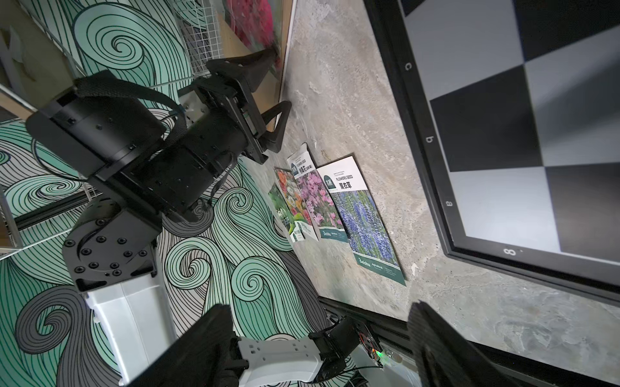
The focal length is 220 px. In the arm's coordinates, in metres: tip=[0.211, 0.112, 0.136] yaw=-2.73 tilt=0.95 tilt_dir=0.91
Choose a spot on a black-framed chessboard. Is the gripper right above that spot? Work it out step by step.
Black-framed chessboard: at (504, 71)
Going straight down, the gripper lands at: (443, 196)
Gap right in the picture ≈ -0.005 m (measured in the arm's xy plane; from this camera angle, the point appears right of the landing spot)
Gap up in the picture ≈ 0.068 m
Picture right, in the arm's axes = (cos(yaw), sin(yaw)) = (cos(-2.73), sin(-2.73)) = (-0.916, -0.400)
Picture up, in the arm's axes = (-sin(yaw), cos(yaw)) = (0.400, -0.916)
Move = gap right × picture right + gap up × picture up = -0.005 × (-0.916, -0.400) + 0.068 × (0.400, -0.916) = (0.032, -0.060) m
Goal = tip + move = (0.211, 0.112) + (0.032, -0.060) = (0.243, 0.052) m
Length of the move = √(0.032² + (-0.060)²) = 0.068 m
Lined up (within 0.02 m)? 0.068 ≥ 0.02, so no
